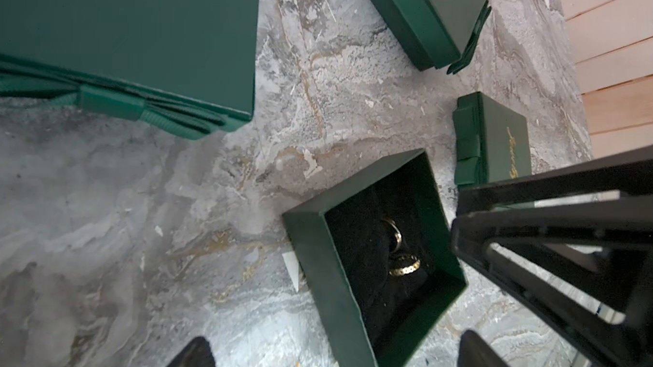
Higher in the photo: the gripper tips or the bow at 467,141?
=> the bow at 467,141
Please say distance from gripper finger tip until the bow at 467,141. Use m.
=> approximately 0.197m
